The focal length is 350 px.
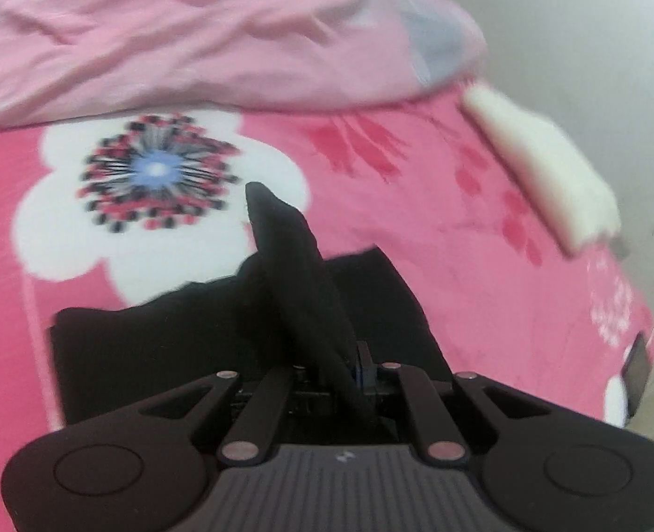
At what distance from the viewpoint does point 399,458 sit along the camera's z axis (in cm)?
5.8

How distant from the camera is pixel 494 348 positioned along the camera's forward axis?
10.41 inches

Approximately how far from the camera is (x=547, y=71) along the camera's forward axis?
986mm

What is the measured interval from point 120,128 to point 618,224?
0.695 meters

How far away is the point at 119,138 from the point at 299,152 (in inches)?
6.54

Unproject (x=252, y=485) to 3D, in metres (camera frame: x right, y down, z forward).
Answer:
(-0.014, 0.039, 0.053)

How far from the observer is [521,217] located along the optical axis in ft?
1.279

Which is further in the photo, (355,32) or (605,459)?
(355,32)

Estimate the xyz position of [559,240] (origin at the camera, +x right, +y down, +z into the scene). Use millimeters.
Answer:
(306, -34, 387)

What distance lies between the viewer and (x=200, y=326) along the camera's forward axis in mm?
191

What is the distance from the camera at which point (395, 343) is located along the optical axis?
22.7 cm

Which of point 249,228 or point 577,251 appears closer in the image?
point 249,228

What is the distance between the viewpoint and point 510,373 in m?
0.256

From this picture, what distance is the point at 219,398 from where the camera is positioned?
8.1cm

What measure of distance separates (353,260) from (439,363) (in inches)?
3.84

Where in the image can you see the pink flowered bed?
[458, 247]

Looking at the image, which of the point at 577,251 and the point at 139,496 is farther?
the point at 577,251

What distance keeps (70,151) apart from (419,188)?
0.335m
